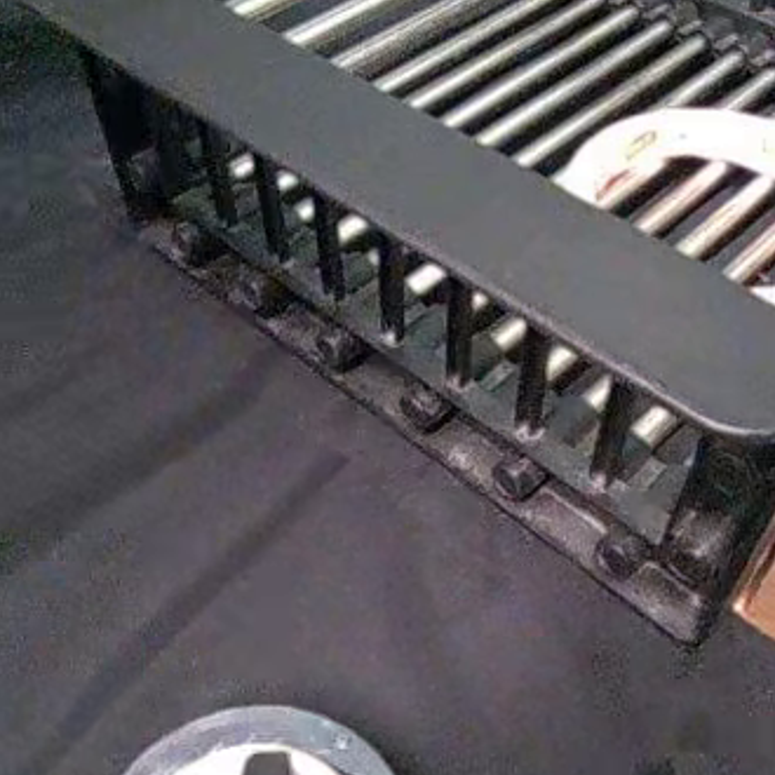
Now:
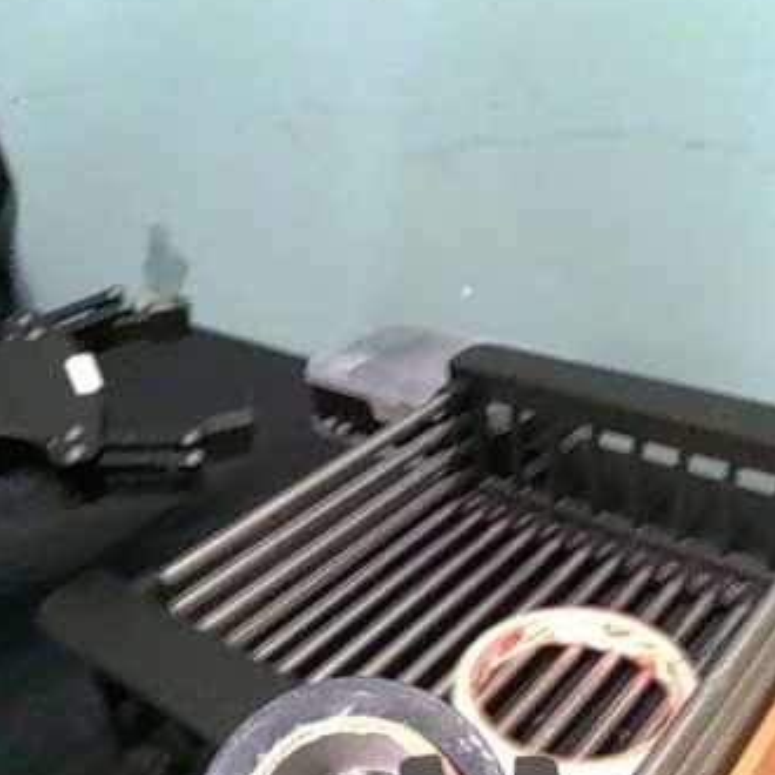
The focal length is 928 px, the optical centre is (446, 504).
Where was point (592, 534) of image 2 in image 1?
[749, 36]
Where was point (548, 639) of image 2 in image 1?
[685, 150]
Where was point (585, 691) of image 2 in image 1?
[728, 217]
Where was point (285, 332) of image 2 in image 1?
out of view
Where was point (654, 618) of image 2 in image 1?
out of view
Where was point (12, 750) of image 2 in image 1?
out of view
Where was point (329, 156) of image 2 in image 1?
out of view
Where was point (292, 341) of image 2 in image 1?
out of view
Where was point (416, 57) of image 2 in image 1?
out of view
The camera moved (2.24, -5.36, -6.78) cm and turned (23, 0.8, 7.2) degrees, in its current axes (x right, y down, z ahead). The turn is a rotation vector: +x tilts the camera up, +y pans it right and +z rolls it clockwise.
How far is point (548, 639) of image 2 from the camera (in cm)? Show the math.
In image 1: (685, 150)
Lens distortion: small
Corrected for the turn = (685, 150) rotated by (-23, -0.8, -7.2) degrees = (635, 514)
Parallax in y = 514 − 639 = -125 px
Pixels from centre = 514 − 504 = 10 px
Depth = (focal length × move down − pixels from centre × move ahead) / parallax = (928 × (-5.36) − 10 × (-6.78)) / (-125) = (-4974.08 − (-67.8)) / (-125) = -4906.28 / (-125) = 39.3 cm
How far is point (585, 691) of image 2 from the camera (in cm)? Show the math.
In image 1: (728, 217)
Lens distortion: small
Corrected for the turn = (728, 217) rotated by (-23, -0.8, -7.2) degrees = (688, 567)
Parallax in y = 567 − 691 = -124 px
Pixels from centre = 567 − 504 = 63 px
Depth = (focal length × move down − pixels from centre × move ahead) / parallax = (928 × (-5.36) − 63 × (-6.78)) / (-124) = (-4974.08 − (-427.14)) / (-124) = -4546.94 / (-124) = 36.7 cm
